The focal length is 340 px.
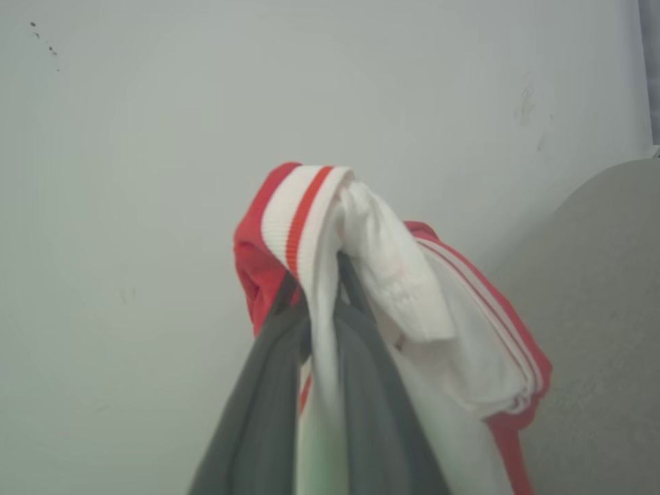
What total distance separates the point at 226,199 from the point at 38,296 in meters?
0.220

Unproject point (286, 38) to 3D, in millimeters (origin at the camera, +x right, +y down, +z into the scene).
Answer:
(-53, -255, 396)

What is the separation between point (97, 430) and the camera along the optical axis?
0.390 m

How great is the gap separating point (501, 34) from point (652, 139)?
0.579 metres

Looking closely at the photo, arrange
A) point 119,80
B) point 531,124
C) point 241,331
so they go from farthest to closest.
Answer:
point 531,124 > point 241,331 > point 119,80

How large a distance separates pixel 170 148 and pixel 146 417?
0.325 metres

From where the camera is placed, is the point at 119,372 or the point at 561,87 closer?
the point at 119,372

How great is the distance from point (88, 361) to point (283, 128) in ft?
1.160

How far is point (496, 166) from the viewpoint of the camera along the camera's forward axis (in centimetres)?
57.3

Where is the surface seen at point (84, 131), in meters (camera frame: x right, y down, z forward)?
(-0.252, -0.119, 0.334)

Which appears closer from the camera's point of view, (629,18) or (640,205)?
(640,205)

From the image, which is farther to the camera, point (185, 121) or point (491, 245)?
point (491, 245)

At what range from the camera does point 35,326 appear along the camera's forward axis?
34.6 centimetres

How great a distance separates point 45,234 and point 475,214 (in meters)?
0.593

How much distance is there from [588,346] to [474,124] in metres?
0.370

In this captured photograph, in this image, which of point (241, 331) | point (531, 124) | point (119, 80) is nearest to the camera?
point (119, 80)

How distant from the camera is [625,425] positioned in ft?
0.829

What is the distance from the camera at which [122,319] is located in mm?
380

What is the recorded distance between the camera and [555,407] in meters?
0.292

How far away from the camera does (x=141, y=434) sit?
1.348 feet

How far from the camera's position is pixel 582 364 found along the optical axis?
12.21 inches

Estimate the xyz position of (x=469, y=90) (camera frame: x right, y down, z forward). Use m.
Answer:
(0.224, -0.252, 0.522)

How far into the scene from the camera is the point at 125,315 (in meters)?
0.380
